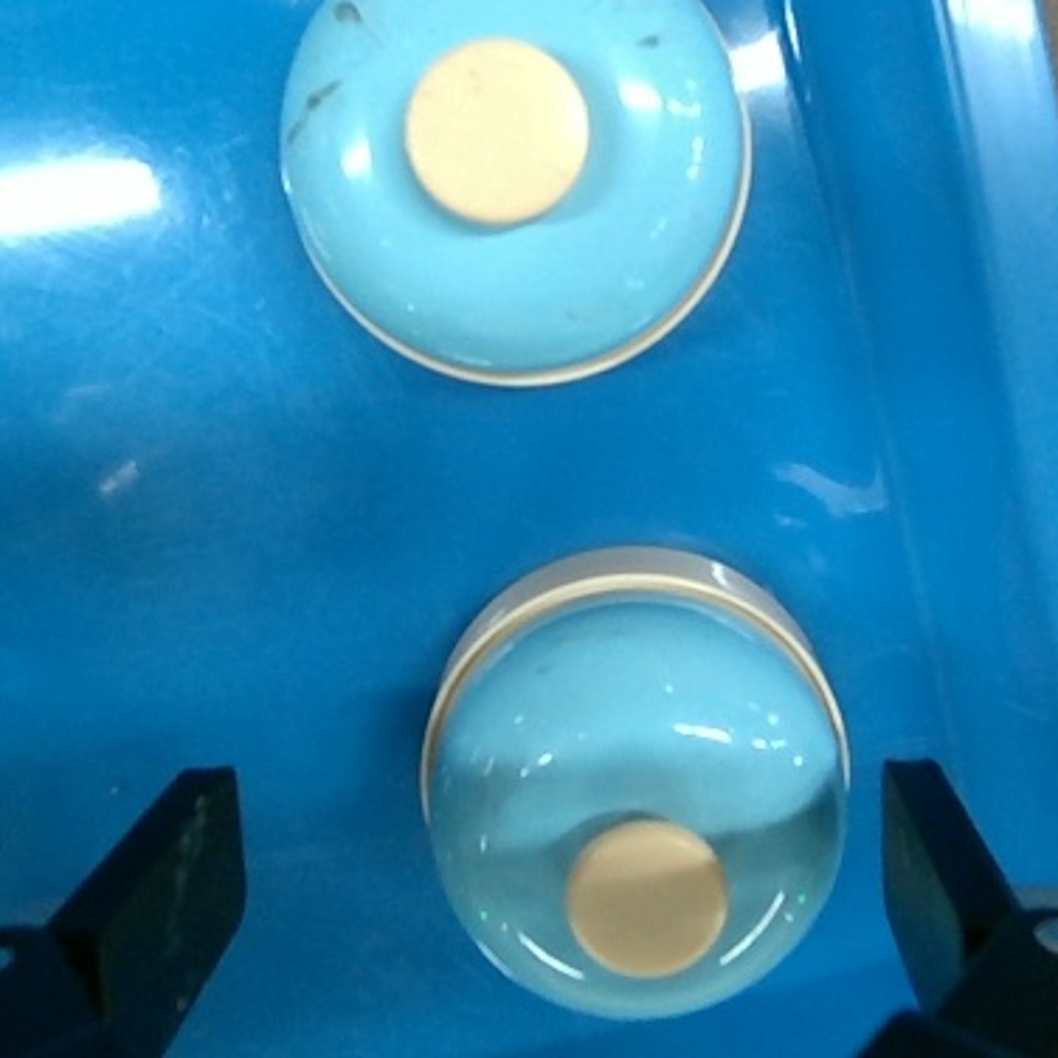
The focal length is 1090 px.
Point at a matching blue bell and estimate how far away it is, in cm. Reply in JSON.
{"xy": [516, 142], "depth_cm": 12.2}
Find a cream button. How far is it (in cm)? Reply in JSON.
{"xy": [648, 901], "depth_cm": 13.5}
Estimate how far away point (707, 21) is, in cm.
13.4
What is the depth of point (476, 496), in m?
0.169
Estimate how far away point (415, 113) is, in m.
0.121
